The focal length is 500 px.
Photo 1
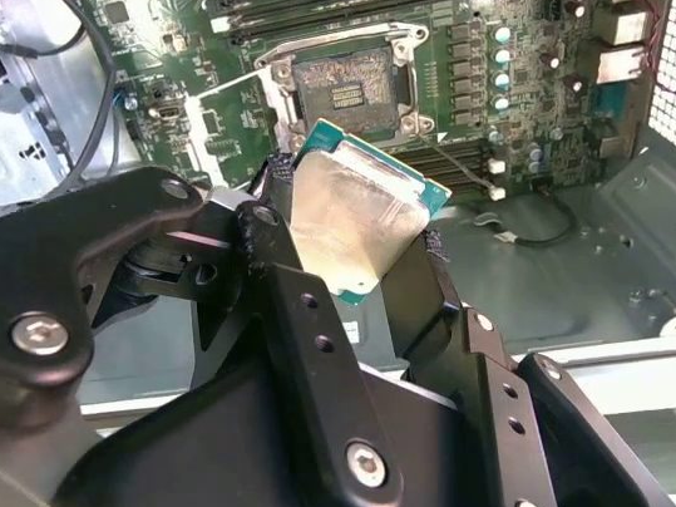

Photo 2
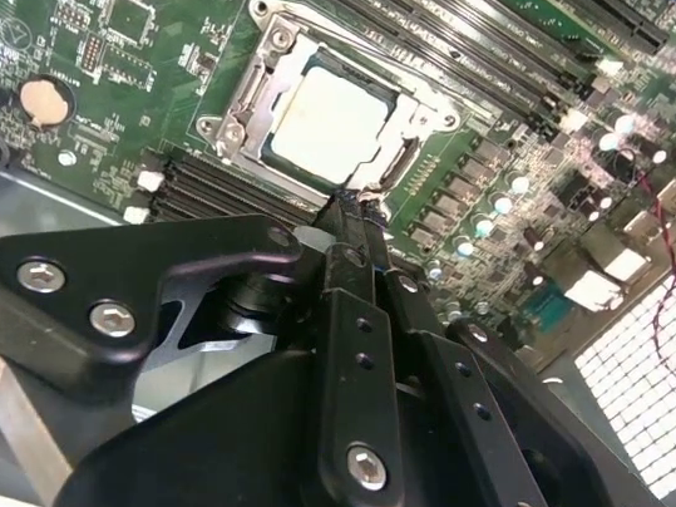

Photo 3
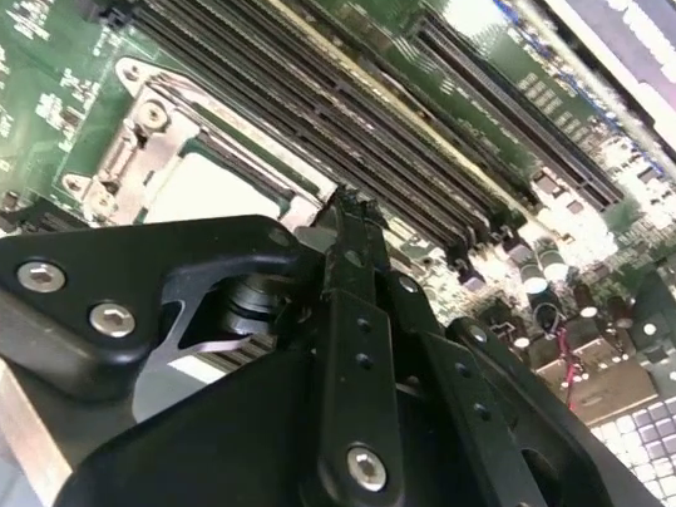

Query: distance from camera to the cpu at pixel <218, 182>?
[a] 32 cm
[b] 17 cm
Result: b
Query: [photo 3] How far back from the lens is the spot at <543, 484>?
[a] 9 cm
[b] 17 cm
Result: a
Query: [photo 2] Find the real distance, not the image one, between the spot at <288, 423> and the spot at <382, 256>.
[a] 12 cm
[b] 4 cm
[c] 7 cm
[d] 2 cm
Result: c
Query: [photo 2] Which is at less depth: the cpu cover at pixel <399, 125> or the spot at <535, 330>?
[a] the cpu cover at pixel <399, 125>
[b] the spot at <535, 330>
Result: a
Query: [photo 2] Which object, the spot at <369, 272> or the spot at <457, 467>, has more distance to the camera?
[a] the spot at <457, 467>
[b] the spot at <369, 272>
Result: b
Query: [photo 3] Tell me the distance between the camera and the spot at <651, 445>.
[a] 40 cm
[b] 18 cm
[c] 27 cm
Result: b
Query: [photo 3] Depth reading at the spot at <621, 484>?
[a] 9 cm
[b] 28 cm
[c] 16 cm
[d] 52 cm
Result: a
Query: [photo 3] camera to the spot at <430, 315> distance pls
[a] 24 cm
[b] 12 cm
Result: b
